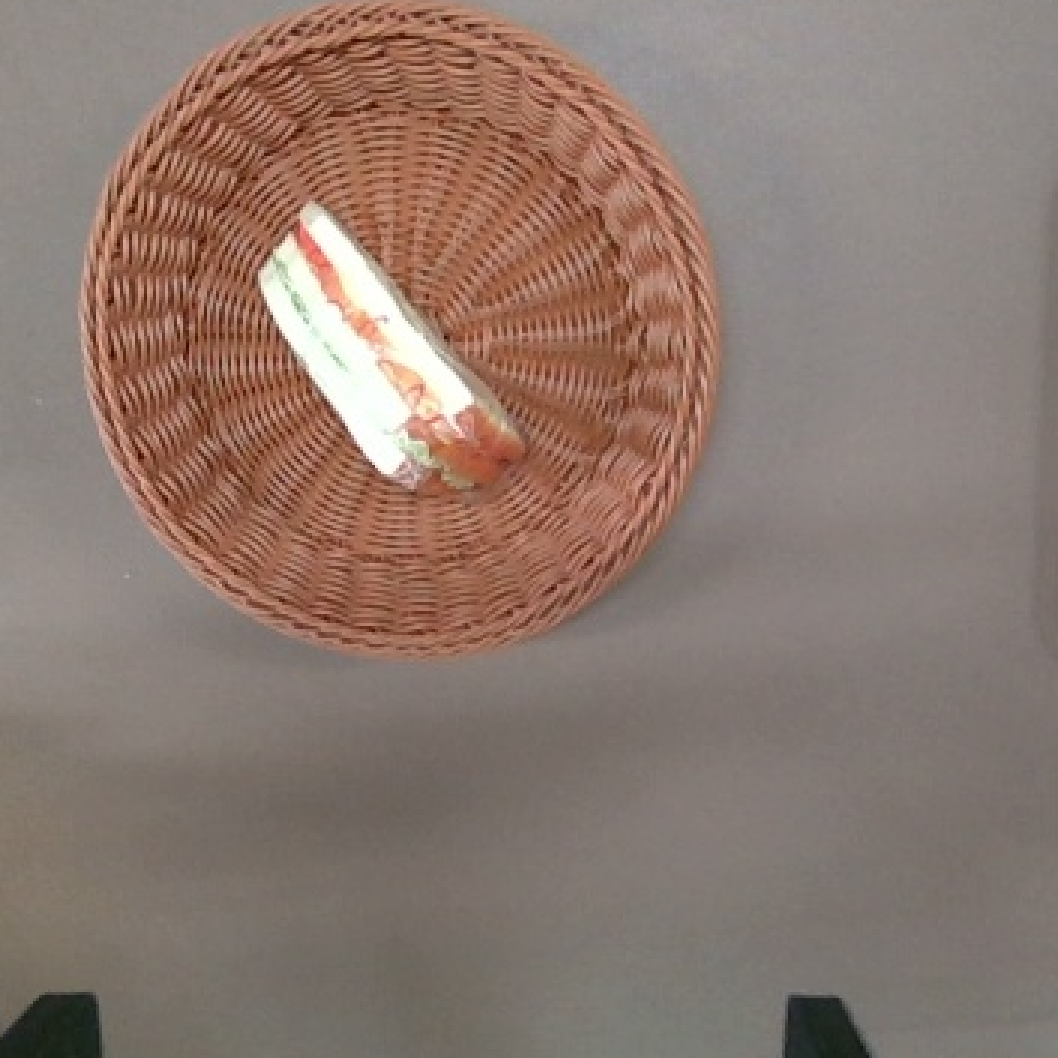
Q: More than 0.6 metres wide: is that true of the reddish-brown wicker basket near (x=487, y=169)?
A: No
